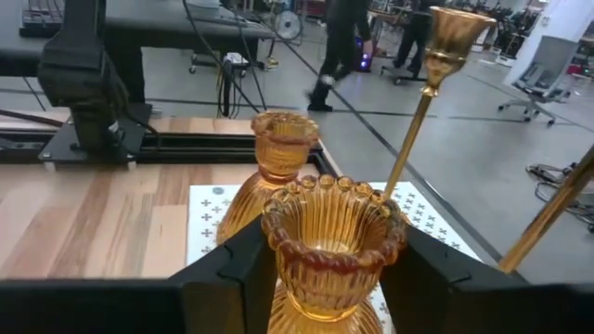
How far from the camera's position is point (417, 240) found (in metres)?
0.078

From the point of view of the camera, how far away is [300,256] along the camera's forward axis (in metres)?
0.075

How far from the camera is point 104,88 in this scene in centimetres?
40.1

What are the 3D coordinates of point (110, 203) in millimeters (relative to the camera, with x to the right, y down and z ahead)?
(-251, 47, 401)

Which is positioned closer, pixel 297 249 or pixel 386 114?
pixel 297 249

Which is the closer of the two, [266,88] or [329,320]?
[329,320]

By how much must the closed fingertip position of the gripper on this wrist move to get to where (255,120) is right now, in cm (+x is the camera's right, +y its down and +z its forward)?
(-3.5, -4.6, 6.4)

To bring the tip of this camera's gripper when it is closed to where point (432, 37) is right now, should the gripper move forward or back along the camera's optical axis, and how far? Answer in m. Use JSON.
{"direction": "forward", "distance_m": 0.053}

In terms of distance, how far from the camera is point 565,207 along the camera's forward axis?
118mm

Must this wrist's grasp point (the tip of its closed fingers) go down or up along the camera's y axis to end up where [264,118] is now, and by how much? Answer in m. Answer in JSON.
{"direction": "up", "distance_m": 0.048}

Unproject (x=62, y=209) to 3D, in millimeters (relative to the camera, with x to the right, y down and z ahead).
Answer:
(-299, 52, 379)

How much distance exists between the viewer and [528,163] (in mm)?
2831

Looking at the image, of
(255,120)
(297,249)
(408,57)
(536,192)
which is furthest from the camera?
(408,57)

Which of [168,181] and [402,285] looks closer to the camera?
[402,285]

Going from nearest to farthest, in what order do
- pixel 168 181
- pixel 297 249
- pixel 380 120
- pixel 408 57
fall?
pixel 297 249 < pixel 168 181 < pixel 380 120 < pixel 408 57

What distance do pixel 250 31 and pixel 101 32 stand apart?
476 millimetres

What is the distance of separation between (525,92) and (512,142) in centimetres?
144.1

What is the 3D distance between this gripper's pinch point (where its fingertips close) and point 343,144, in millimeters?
2491

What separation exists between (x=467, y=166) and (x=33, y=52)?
2.818m

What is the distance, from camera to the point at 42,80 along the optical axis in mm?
377

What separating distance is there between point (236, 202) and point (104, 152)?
1.205 ft

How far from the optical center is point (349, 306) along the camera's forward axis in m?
0.086

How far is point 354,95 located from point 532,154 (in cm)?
196.1

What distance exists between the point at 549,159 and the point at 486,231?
1.782 meters

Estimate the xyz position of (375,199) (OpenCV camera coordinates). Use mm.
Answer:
(25, 10, 98)

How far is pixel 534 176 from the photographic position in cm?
264.6

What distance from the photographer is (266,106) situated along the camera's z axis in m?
2.955
